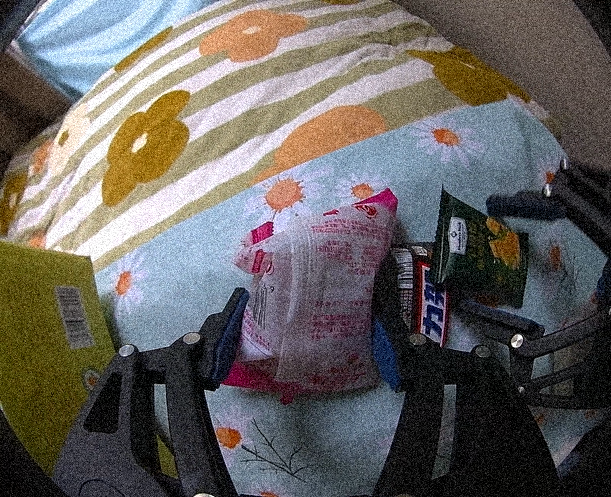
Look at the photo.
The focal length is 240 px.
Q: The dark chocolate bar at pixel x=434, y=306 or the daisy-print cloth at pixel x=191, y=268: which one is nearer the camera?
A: The dark chocolate bar
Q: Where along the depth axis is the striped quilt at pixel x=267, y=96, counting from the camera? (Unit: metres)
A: About 0.391 m
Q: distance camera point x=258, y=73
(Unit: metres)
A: About 0.408 m
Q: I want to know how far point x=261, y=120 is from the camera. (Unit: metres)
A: About 0.375 m
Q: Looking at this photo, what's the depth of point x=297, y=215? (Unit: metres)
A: About 0.143 m
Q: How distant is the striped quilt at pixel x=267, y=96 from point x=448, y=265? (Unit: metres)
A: About 0.426 m
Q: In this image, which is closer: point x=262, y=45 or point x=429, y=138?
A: Point x=429, y=138
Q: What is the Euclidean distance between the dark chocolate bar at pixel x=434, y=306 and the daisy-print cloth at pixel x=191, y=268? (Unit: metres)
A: About 0.148 m
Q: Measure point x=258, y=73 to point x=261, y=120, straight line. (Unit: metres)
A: About 0.146 m
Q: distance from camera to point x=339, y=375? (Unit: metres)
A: About 0.094 m
